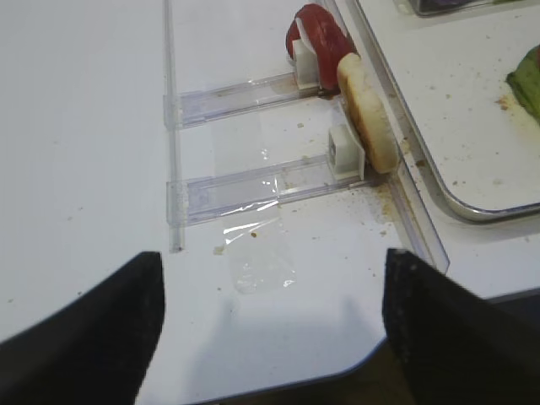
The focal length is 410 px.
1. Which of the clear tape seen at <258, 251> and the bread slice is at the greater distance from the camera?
clear tape
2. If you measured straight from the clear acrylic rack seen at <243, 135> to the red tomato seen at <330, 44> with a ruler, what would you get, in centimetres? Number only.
10.4
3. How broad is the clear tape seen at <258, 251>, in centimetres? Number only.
4.4
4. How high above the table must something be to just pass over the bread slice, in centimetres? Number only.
9.0
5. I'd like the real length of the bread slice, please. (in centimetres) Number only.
8.0
